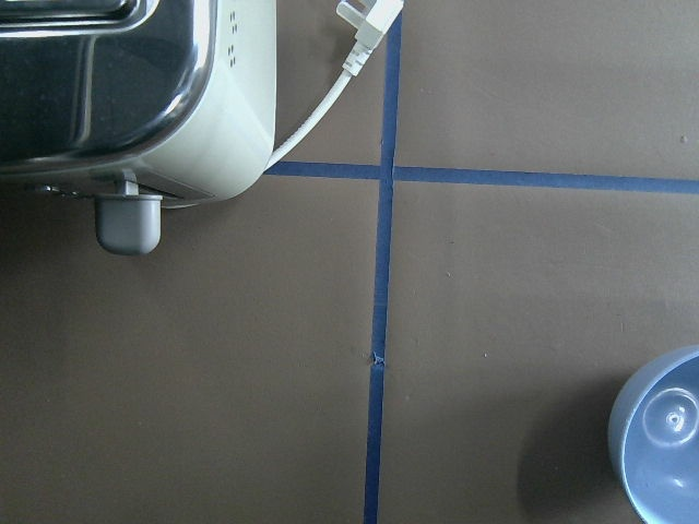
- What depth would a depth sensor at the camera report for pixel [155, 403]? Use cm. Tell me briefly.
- Maybe 37.0 centimeters.
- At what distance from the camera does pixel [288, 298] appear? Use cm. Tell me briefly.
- About 36.5 centimeters.
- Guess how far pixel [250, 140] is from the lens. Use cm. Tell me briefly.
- Approximately 27.1 centimeters.
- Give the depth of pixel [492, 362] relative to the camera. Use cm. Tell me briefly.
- About 36.6 centimeters from the camera.
